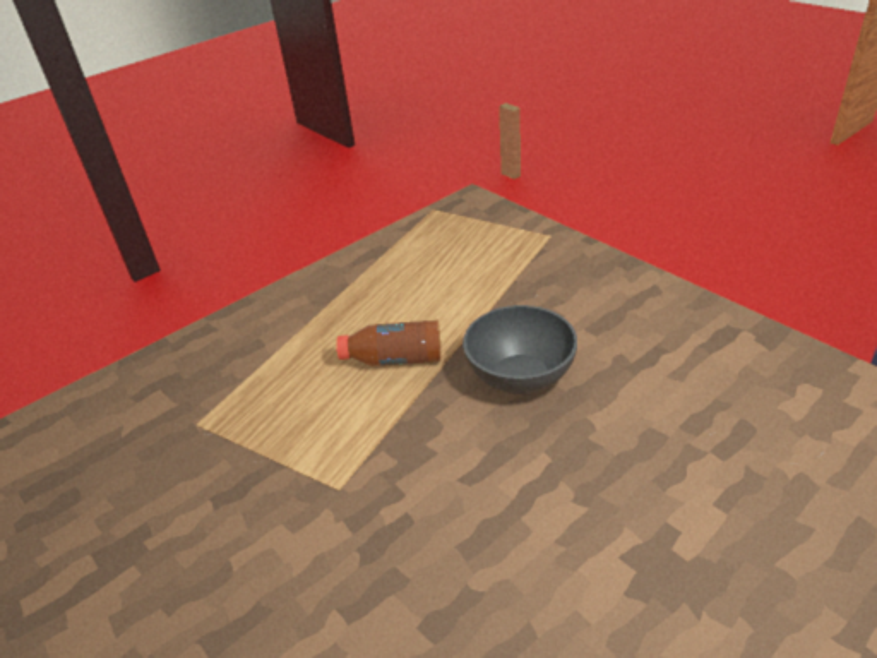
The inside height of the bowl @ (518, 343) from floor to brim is 0.051 metres.
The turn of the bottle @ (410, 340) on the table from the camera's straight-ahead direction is 87°.
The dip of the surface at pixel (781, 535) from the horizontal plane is 0°.
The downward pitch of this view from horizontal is 39°.
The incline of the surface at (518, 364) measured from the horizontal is 1°.
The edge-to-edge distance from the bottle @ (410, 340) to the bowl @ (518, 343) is 0.033 metres.
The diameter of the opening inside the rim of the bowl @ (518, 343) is 0.124 metres.
